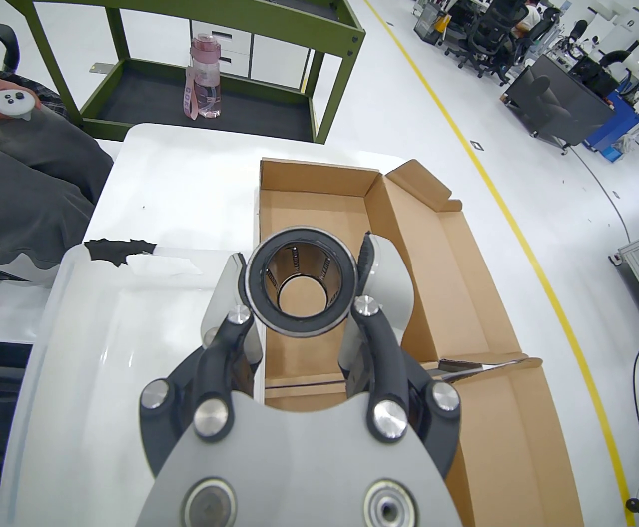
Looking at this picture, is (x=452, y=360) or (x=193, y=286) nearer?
(x=452, y=360)

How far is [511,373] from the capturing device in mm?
376

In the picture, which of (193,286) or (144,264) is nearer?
(144,264)

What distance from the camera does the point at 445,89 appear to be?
2513 mm

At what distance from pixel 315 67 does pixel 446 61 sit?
348.6 centimetres

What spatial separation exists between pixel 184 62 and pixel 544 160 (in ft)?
11.417

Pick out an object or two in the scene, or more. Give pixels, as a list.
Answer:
- black-rimmed cylindrical bearing (256, 290)

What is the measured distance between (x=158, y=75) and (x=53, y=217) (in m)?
0.671

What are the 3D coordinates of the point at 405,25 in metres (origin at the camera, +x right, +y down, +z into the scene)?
(1.438, -3.513, 3.442)

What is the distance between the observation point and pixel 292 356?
1.031 feet

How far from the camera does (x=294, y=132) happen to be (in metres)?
0.817

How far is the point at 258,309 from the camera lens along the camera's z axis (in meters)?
0.102

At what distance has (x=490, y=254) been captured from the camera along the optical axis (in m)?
1.394

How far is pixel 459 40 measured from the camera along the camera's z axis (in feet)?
11.080

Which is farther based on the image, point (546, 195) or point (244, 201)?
point (546, 195)

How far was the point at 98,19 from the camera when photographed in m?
1.629

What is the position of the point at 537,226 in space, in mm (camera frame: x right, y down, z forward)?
(1697, -196, 1696)

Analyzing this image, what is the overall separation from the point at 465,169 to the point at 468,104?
1304 mm
